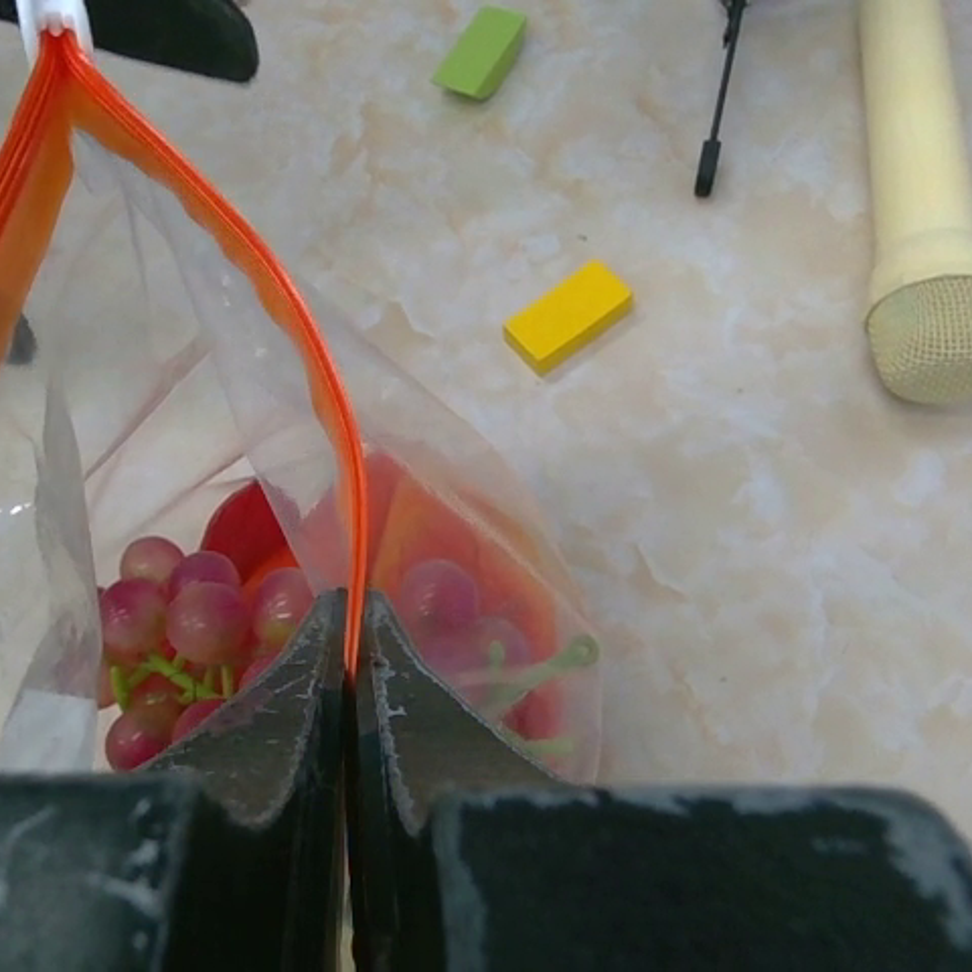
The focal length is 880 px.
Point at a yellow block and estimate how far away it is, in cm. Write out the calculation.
Pixel: (557, 325)
Opposite edges: (519, 353), (620, 279)
Span in pixels = sqrt((620 - 519)**2 + (353 - 279)**2) = 125 px
Real span ~ 5.4 cm
Distance from the camera = focal length * real span / span in pixels = 880 * 5.4 / 125 = 38.0 cm
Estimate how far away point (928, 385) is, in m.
0.316
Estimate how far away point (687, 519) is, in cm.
33.5
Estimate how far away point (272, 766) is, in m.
0.078
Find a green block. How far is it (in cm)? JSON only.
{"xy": [487, 49], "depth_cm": 42.3}
